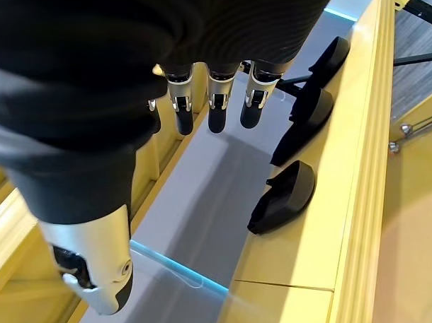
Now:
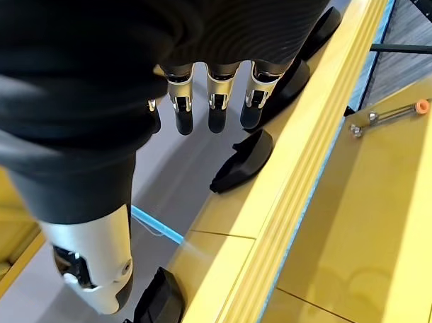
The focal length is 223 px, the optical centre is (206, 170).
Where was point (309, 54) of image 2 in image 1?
[325, 82]
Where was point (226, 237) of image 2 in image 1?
[288, 288]
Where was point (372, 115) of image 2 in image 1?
[404, 127]
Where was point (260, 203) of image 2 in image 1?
[323, 244]
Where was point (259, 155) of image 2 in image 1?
[302, 188]
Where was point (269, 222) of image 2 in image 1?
[343, 267]
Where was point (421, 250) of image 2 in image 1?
out of view
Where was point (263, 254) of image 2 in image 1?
[347, 308]
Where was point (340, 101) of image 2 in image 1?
[380, 121]
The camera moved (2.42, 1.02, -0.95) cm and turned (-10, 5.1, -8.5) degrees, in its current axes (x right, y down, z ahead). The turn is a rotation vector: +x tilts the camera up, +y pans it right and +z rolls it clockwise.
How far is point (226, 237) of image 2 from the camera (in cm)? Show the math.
In image 1: (288, 288)
Lens distortion: small
Without the rotation = (288, 288) rotated by (10, -5.1, 8.5) degrees = (247, 248)
Parallax in x = 247 − 226 = 21 px
Pixels from centre = 247 − 206 = 41 px
Depth = (focal length × move right − pixels from centre × move ahead) ÷ parallax = (223 × 2.42 − 41 × (-0.95)) ÷ 21 = (539.66 − (-38.95)) ÷ 21 = 578.61 ÷ 21 = 27.6 cm
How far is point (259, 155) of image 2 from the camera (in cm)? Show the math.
In image 1: (302, 188)
Lens distortion: small
Without the rotation = (302, 188) rotated by (10, -5.1, 8.5) degrees = (278, 161)
Parallax in x = 278 − 259 = 19 px
Pixels from centre = 278 − 206 = 72 px
Depth = (focal length × move right − pixels from centre × move ahead) ÷ parallax = (223 × 2.42 − 72 × (-0.95)) ÷ 19 = (539.66 − (-68.4)) ÷ 19 = 608.06 ÷ 19 = 32.0 cm
